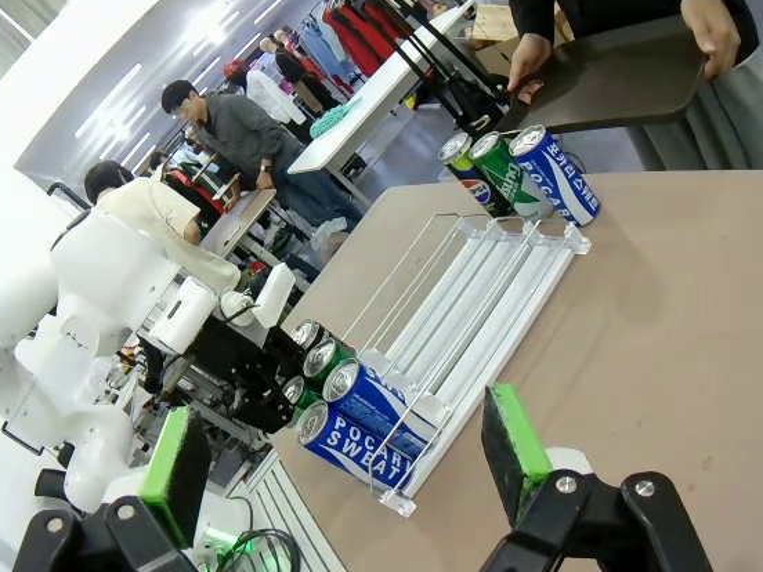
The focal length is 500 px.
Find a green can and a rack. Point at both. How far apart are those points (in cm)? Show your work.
Green can: at (492, 155), depth ≈ 61.2 cm
Rack: at (458, 318), depth ≈ 65.0 cm
Gap across the image ≈ 21.3 cm
Depth gap = 65.0 - 61.2 = 3.8 cm
Straight-line distance = √(gap across the image² + depth gap²) = √(21.3² + 3.8²) = 21.6 cm
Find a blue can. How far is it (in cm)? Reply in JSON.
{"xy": [354, 390], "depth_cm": 47.7}
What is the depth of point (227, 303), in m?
0.49
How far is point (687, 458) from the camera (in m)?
0.31
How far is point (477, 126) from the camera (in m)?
1.55
